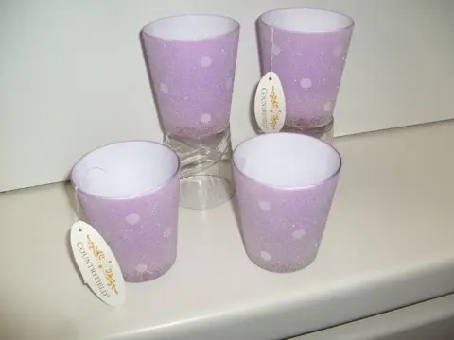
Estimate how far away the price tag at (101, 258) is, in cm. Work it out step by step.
Edges: (75, 221), (118, 306)
Real size ≈ 6.2 cm
Size in pixels = √((118 − 75)² + (306 − 221)²) = 95 px
Focal length ≈ 480 px
Distance from the camera = focal length × real size / size in pixels = 480 × 6.2 / 95 = 31.3 cm
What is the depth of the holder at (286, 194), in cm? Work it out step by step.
Edges: (286, 132), (286, 272)
Real size ≈ 9.9 cm
Size in pixels = 272 − 132 = 140 px
Distance from the camera = focal length × real size / size in pixels = 480 × 9.9 / 140 = 33.9 cm
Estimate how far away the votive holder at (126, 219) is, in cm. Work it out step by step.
Edges: (127, 141), (128, 282)
Real size ≈ 9.9 cm
Size in pixels = √((128 − 127)² + (282 − 141)²) = 141 px
Distance from the camera = focal length × real size / size in pixels = 480 × 9.9 / 141 = 33.7 cm
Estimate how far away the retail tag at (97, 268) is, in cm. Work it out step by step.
Edges: (78, 220), (115, 307)
Real size ≈ 6.1 cm
Size in pixels = √((115 − 78)² + (307 − 220)²) = 95 px
Distance from the camera = focal length × real size / size in pixels = 480 × 6.1 / 95 = 30.8 cm
